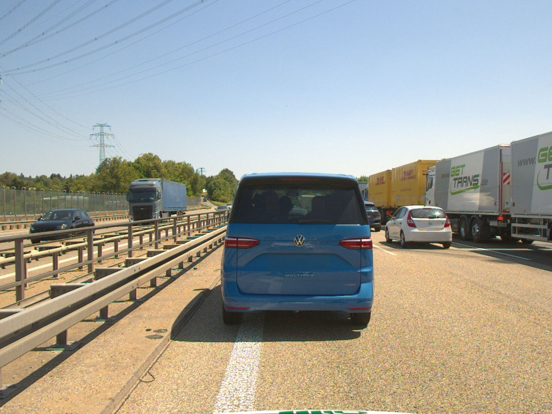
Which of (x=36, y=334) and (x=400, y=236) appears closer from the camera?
(x=36, y=334)

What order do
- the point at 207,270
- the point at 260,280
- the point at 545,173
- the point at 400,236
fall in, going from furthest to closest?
the point at 400,236, the point at 545,173, the point at 207,270, the point at 260,280

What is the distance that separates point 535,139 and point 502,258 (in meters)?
4.34

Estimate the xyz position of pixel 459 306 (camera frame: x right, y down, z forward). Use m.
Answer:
(2.78, 1.44, 8.36)

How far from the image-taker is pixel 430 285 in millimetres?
10466

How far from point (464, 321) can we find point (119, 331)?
4360mm

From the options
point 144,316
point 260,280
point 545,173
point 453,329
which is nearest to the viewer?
point 260,280

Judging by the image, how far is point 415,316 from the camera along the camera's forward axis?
7676 millimetres

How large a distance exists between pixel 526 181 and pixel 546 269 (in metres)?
5.87

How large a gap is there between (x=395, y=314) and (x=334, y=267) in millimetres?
1842

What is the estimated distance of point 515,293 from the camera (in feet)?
31.9

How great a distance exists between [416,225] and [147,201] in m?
34.7

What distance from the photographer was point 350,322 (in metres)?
7.14

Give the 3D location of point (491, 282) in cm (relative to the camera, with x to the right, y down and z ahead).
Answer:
(429, 143, 1095)

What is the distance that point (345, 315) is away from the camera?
24.8 feet

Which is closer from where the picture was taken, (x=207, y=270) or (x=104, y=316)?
(x=104, y=316)

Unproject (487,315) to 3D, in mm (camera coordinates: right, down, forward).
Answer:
(2966, 1445, 7728)

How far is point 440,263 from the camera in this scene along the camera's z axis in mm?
14524

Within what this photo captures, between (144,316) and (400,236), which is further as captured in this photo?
(400,236)

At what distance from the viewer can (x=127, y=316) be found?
713 centimetres

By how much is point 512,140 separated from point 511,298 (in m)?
11.6

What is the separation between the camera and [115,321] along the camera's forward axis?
6790 mm

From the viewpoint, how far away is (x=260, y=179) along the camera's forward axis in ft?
20.7
